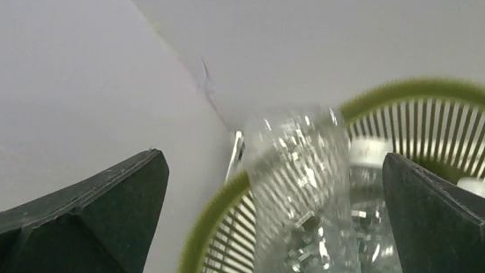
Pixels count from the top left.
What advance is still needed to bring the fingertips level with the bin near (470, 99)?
Roughly 3.5in.
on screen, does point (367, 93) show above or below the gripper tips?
In the camera image, point (367, 93) is above the gripper tips.
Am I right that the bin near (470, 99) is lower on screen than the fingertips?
No.
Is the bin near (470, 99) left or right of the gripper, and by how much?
Best guess: 5.0in right.
